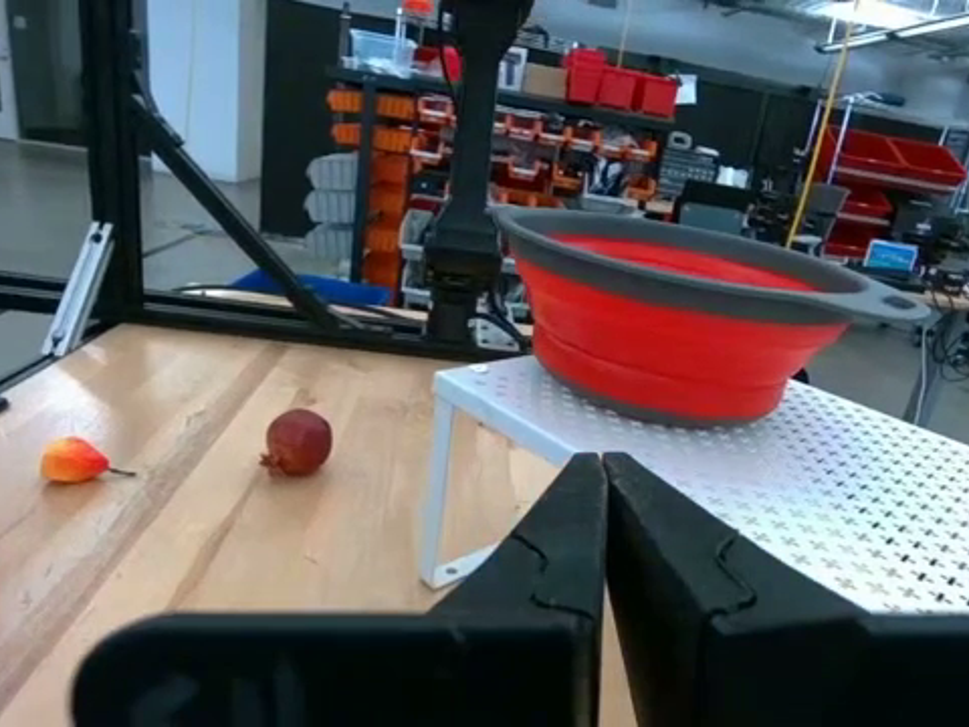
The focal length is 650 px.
From the image, the width of the fruit @ (299, 435) is estimated at 4.3cm.
The image puts the fruit @ (299, 435) at a depth of 47.0cm.
